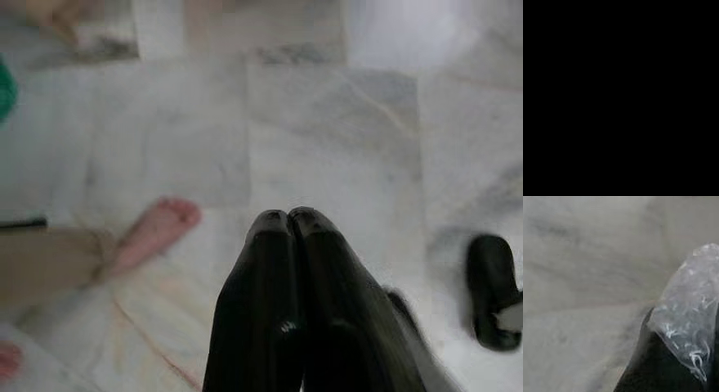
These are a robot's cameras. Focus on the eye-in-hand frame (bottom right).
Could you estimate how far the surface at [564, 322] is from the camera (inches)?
About 27.6 in.
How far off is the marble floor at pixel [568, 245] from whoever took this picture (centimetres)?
About 75.3 cm.
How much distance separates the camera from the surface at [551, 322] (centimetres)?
About 70.2 cm.
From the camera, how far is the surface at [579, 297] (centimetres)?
About 71.4 cm.
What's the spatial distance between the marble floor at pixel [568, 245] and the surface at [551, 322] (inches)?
About 6.3 in.
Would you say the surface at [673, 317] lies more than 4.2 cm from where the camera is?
Yes.
